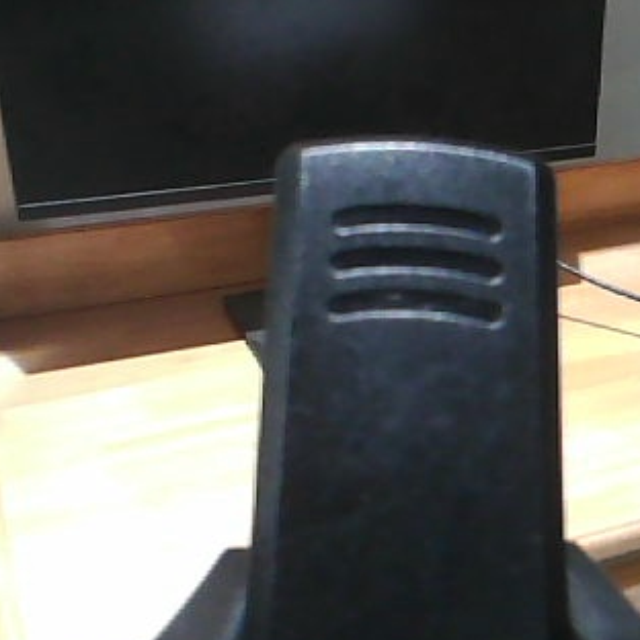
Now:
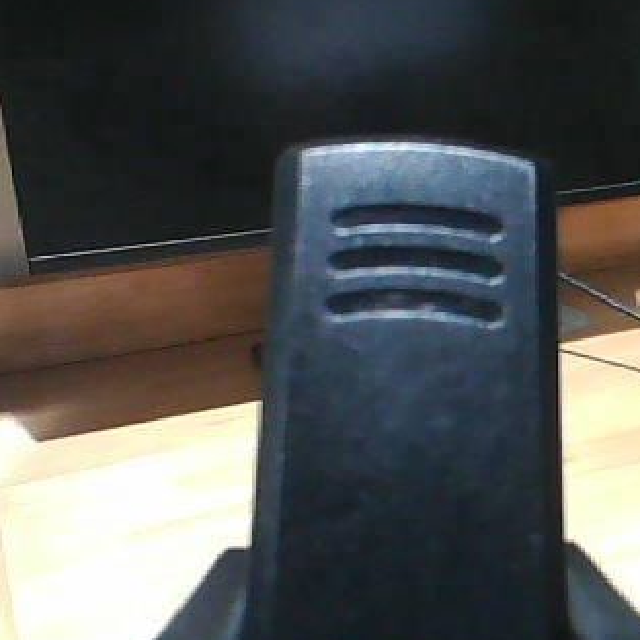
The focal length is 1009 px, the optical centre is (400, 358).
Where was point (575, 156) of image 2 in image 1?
[508, 125]
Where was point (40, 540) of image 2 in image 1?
[28, 450]
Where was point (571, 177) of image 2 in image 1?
[505, 142]
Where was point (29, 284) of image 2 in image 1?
[21, 238]
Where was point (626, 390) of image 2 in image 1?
hidden
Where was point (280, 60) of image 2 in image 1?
[239, 33]
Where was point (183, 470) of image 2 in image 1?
[156, 397]
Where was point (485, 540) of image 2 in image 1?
on the gripper
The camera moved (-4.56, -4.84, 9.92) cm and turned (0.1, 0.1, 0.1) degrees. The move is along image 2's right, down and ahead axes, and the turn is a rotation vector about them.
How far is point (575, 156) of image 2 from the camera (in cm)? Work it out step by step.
Same point in image 1: (508, 125)
Lens distortion: small
Corrected for the turn = (508, 125) rotated by (-0.1, -0.1, -0.1) degrees = (506, 127)
Disparity in x = 506 − 575 = -69 px
Pixels from centre = 506 − 400 = 106 px
Depth = (focal length × move right − pixels from centre × move ahead) ÷ disparity = (1009 × (-4.56) − 106 × 9.92) ÷ (-69) = (-4601.04 − 1051.52) ÷ (-69) = -5652.56 ÷ (-69) = 81.9 cm
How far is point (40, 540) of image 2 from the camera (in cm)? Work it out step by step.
Same point in image 1: (28, 450)
Lens distortion: small
Corrected for the turn = (28, 450) rotated by (-0.1, -0.1, -0.1) degrees = (26, 452)
Disparity in y = 452 − 540 = -88 px
Pixels from centre = 452 − 358 = 94 px
Depth = (focal length × move down − pixels from centre × move ahead) ÷ disparity = (1009 × (-4.84) − 94 × 9.92) ÷ (-88) = (-4883.56 − 932.48) ÷ (-88) = -5816.04 ÷ (-88) = 66.1 cm
